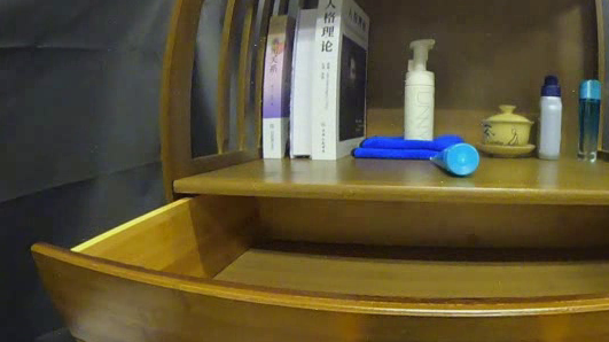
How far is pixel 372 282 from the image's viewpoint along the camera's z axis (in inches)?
14.32

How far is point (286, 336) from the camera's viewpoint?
146 millimetres

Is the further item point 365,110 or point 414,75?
point 365,110

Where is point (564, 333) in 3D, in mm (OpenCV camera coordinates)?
(93, 72, 104)

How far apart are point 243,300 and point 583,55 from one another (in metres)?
0.663

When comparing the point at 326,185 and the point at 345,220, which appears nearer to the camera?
the point at 326,185

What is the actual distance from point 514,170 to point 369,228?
19.8cm

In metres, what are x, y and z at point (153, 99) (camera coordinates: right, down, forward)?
(-0.430, -0.221, 0.953)

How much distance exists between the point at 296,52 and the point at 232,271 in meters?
0.337

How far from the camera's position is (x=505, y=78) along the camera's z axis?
0.552 meters

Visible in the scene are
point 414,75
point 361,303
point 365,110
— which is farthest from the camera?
point 365,110

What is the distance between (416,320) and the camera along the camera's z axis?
4.89 inches

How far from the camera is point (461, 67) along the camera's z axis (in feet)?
1.893

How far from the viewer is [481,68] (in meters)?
0.565

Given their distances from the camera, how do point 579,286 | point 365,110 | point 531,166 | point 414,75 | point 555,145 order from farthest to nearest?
point 365,110
point 414,75
point 555,145
point 531,166
point 579,286

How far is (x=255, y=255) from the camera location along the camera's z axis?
0.474 meters

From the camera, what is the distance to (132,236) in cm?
29.1

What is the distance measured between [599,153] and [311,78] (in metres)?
0.466

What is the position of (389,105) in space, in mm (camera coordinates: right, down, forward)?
(141, -132, 633)

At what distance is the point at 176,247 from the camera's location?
0.349m

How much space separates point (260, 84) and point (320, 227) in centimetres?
25.2

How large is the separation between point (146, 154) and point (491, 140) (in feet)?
2.754

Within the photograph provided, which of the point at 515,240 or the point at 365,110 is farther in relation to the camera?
the point at 365,110
